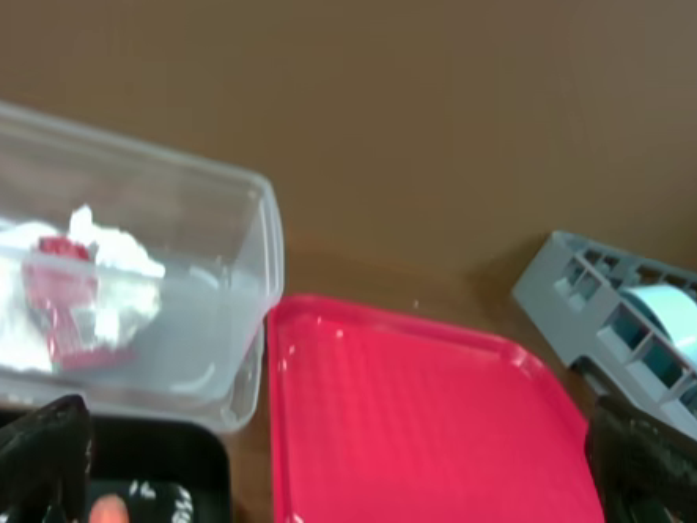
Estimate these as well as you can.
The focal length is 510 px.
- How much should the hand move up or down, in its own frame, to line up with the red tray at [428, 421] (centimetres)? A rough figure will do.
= down 24
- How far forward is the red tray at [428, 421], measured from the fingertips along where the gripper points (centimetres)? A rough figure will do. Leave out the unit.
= 24
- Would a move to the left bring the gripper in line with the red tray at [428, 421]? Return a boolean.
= false
